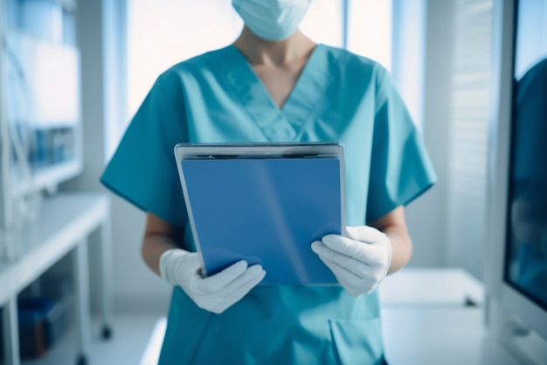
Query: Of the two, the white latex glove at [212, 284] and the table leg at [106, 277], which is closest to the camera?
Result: white latex glove
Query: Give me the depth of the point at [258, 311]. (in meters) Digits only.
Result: 1.43
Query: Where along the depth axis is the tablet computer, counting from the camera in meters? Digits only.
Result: 1.21
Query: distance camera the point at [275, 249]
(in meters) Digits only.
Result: 1.27
